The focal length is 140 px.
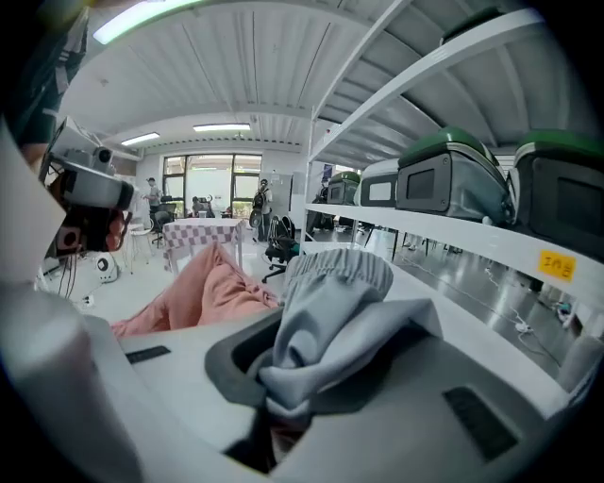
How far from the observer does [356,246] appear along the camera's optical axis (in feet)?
4.438

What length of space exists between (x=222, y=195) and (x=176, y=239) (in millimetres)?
3366

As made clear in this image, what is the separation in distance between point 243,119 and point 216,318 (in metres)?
3.758

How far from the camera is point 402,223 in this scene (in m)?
0.303

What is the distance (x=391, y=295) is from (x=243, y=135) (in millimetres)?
4663

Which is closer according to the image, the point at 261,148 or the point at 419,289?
the point at 419,289

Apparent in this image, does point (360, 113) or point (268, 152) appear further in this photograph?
point (268, 152)

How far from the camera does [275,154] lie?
3.915 meters

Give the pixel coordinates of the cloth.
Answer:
(331, 308)

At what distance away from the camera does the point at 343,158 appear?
1061 millimetres

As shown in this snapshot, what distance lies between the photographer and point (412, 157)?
0.329 metres

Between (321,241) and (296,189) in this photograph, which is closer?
(321,241)

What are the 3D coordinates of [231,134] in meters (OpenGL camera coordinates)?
(-1.955, 2.877, -3.219)

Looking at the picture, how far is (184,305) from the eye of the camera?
12.94 inches

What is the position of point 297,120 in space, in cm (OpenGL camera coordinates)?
(-9.1, 258.3, -261.2)

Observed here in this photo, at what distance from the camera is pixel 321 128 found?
2506 millimetres

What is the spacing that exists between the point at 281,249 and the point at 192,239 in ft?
3.173

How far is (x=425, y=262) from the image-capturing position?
2.069m

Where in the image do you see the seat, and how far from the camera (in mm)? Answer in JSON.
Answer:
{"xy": [280, 248], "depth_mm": 1604}
